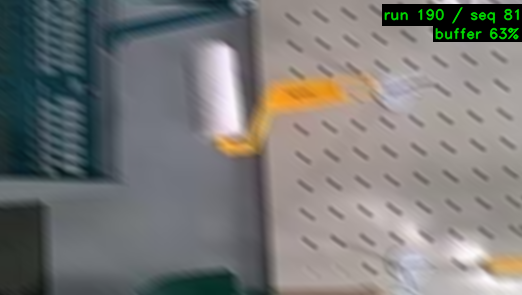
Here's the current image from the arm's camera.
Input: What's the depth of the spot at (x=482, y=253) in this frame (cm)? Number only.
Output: 46.1
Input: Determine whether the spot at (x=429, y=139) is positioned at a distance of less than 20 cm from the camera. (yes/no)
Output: no
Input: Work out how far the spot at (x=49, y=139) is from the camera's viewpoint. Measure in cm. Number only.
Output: 36.1
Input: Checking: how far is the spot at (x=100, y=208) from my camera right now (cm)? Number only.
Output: 52.5
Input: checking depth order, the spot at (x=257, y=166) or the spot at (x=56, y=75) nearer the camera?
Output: spot at (x=56, y=75)
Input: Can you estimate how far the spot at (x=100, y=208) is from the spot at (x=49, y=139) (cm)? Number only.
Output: 18.2
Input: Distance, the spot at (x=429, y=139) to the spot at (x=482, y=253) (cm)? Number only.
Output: 12.4
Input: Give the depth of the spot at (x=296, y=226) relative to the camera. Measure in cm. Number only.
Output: 47.3
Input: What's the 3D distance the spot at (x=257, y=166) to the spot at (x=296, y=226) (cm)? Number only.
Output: 8.1
